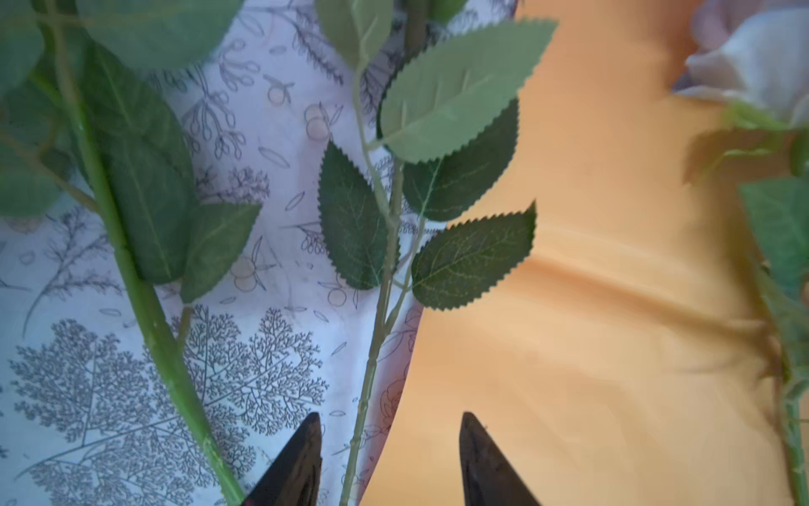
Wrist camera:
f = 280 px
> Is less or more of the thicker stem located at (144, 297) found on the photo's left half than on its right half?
more
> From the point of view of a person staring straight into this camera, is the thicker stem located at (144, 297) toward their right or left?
right
